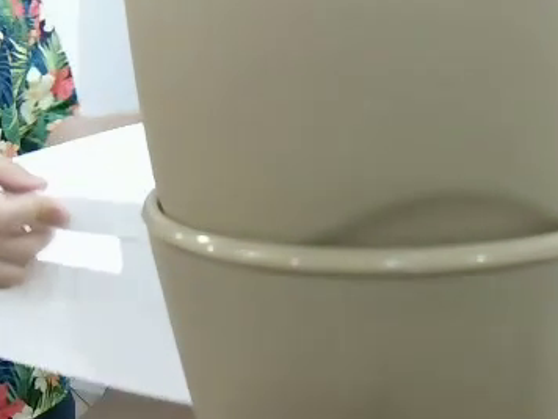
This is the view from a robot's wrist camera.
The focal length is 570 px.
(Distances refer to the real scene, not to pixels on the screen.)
| Euclidean distance the spot at pixel x=402, y=407 to the spot at pixel x=373, y=302 | 0.6 inches |
| Euclidean distance the spot at pixel x=334, y=320 to the spot at pixel x=43, y=55 | 24.7 inches |
| Euclidean distance the spot at pixel x=387, y=346 to the spot at pixel x=2, y=98 | 22.4 inches |
| the spot at pixel x=373, y=302 observed depth | 2.4 inches |
| estimated depth of the spot at pixel x=387, y=346 | 2.5 inches |
| the spot at pixel x=43, y=55 distance from viewpoint | 23.4 inches |
| the spot at pixel x=334, y=320 camera range | 2.5 inches |
